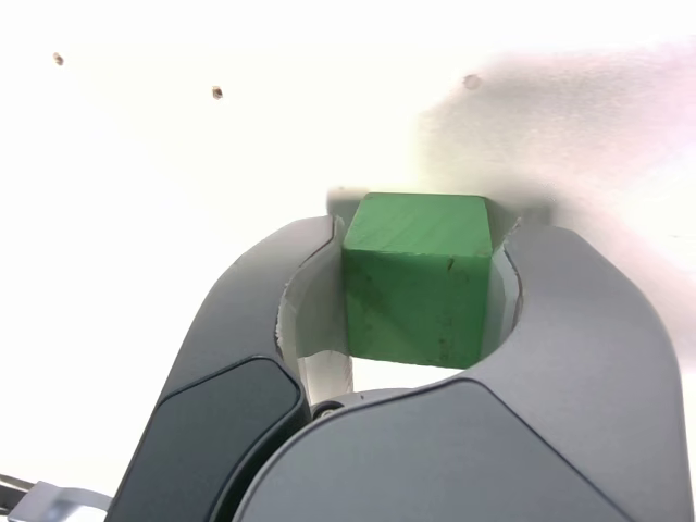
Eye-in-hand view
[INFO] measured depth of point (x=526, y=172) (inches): 5.2
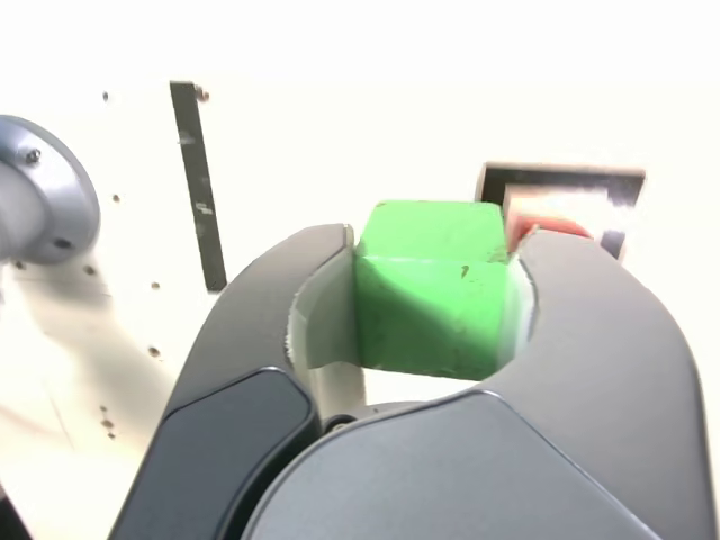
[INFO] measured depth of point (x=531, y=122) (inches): 9.8
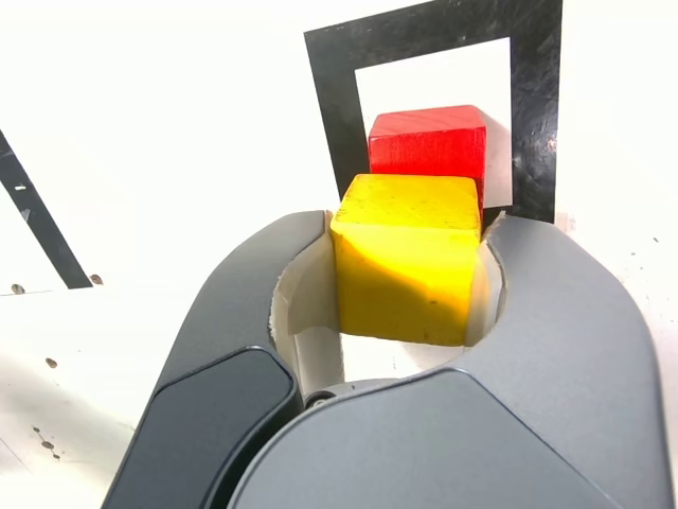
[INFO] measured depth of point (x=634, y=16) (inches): 5.8
